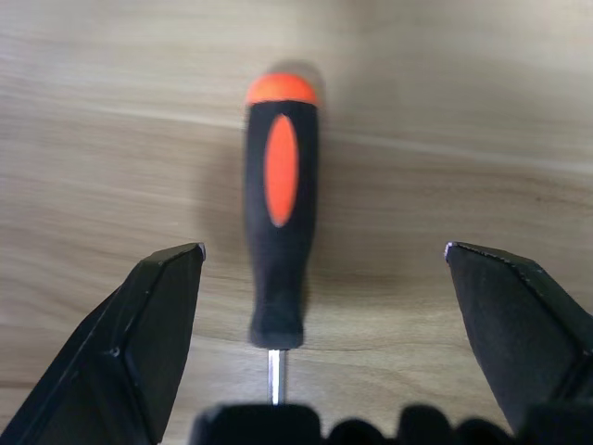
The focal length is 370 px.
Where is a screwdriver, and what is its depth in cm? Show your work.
Location: (283, 129)
Edges: (248, 237), (312, 239)
Size in pixels = sqrt((312 - 248)^2 + (239 - 237)^2) = 64 px
Real size ≈ 2.2 cm
Distance from the camera = focal length * real size / size in pixels = 370 * 2.2 / 64 = 12.7 cm
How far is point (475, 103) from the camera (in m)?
0.14
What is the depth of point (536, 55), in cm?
14.1
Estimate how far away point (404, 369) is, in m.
0.14
